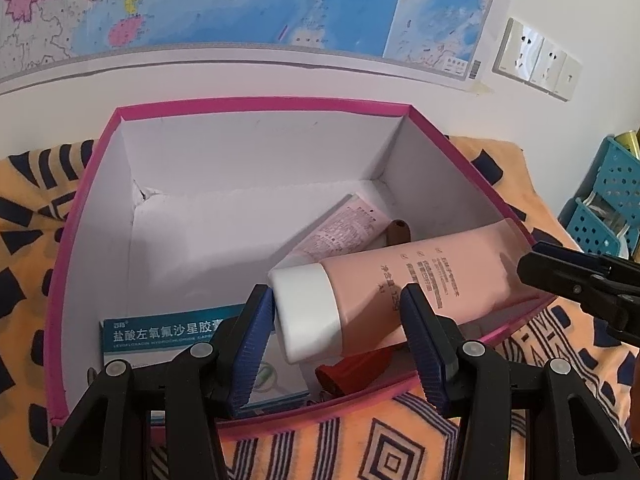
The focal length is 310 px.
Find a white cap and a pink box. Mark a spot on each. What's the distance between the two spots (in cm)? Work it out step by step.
White cap: pixel (308, 317), depth ≈ 11.0 cm
Pink box: pixel (195, 196), depth ≈ 28.4 cm
Offset in the image plane ≈ 14.4 cm
Depth offset = 28.4 - 11.0 = 17.4 cm
Straight-line distance = √(offset in the image plane² + depth offset²) = √(14.4² + 17.4²) = 22.6 cm
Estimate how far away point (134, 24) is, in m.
0.195
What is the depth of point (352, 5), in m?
0.256
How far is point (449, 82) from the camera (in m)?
0.354
